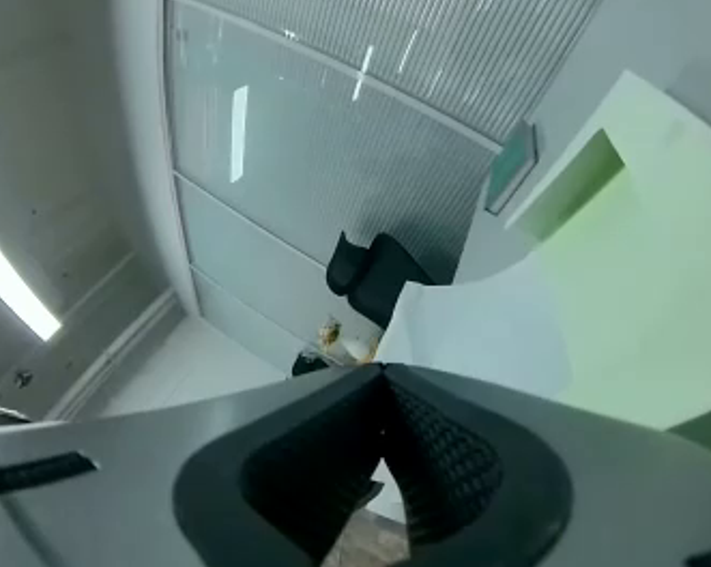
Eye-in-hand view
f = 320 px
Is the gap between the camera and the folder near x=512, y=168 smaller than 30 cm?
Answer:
No.
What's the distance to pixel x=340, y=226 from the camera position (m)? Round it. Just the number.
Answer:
1.54
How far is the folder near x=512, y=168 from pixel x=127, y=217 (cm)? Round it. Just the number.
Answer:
332
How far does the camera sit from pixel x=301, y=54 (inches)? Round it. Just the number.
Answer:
38
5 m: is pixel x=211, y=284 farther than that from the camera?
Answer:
No.
